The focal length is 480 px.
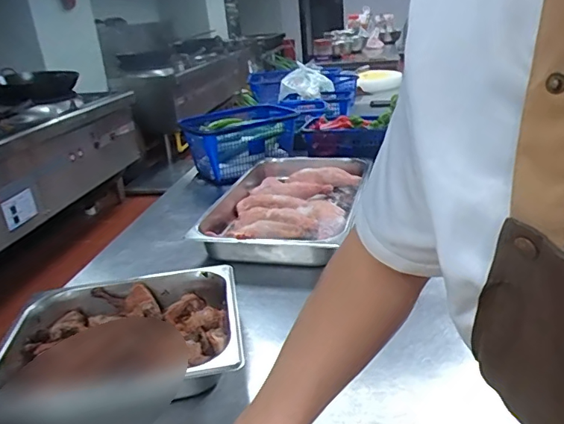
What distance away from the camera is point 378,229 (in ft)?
1.197

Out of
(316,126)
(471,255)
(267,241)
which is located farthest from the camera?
(316,126)

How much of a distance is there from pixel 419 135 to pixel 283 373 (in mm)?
210

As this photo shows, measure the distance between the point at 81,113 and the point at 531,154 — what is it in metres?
2.529

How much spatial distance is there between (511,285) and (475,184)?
0.055m

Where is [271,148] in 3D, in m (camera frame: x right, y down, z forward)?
(-0.032, -0.185, 1.407)

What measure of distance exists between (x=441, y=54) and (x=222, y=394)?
0.515m

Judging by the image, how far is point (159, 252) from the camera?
0.996 meters

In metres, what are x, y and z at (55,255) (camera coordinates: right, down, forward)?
(-1.227, 0.237, 2.595)

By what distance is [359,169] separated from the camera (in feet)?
4.087

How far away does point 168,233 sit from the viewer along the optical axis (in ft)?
3.496

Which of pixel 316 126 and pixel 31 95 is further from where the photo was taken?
pixel 31 95

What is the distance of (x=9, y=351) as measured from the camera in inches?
25.55

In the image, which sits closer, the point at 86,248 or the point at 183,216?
the point at 183,216

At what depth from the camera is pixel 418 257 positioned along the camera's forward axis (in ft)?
1.116

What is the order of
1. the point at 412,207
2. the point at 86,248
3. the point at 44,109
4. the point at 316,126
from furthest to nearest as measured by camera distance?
the point at 86,248
the point at 44,109
the point at 316,126
the point at 412,207

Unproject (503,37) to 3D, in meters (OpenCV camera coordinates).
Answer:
(0.108, -0.085, 0.234)

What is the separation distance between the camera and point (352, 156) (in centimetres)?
128.1

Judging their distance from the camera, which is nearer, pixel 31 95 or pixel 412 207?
pixel 412 207

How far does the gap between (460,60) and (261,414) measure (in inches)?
10.56

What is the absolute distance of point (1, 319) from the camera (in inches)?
85.50

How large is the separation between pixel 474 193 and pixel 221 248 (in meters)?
0.703

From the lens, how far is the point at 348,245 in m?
0.399
